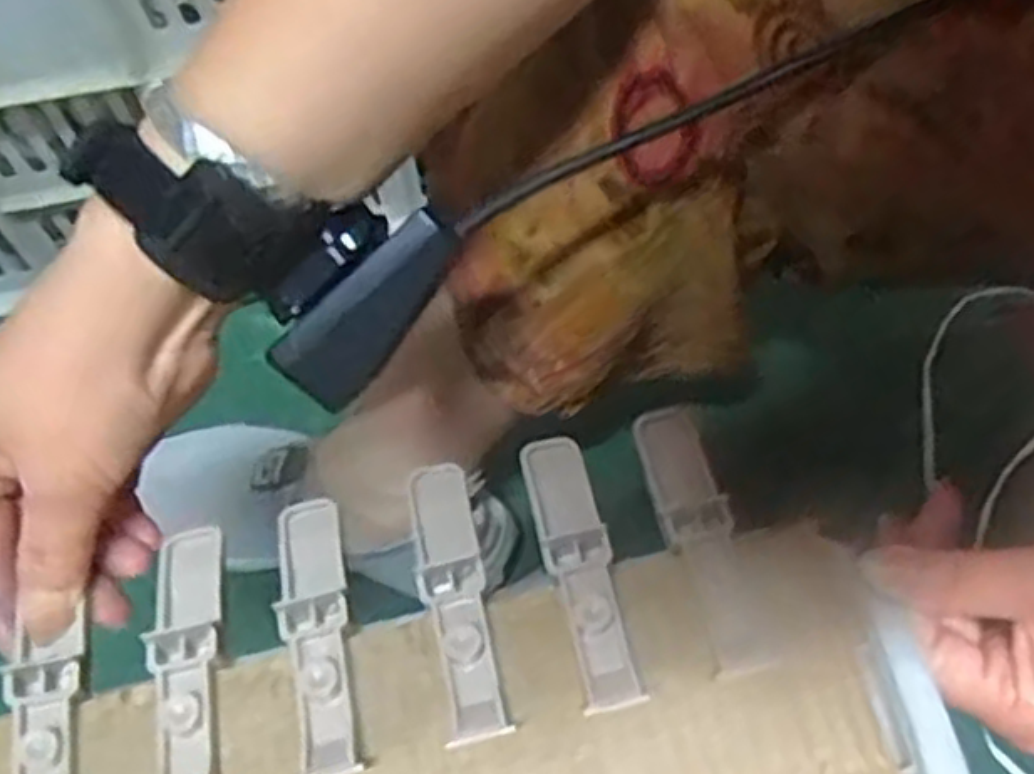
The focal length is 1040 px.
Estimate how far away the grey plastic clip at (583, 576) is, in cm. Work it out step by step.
Edge pixels: (546, 439), (620, 709)
Physical size ≈ 9.0 cm
Size in pixels = √((620 − 546)² + (709 − 439)²) = 280 px
Distance = focal length × physical size ÷ size in pixels = 1040 × 9.0 ÷ 280 = 33.4 cm
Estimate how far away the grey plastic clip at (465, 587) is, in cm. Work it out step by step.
Edge pixels: (428, 467), (480, 741)
Physical size ≈ 8.9 cm
Size in pixels = √((480 − 428)² + (741 − 467)²) = 279 px
Distance = focal length × physical size ÷ size in pixels = 1040 × 8.9 ÷ 279 = 33.2 cm
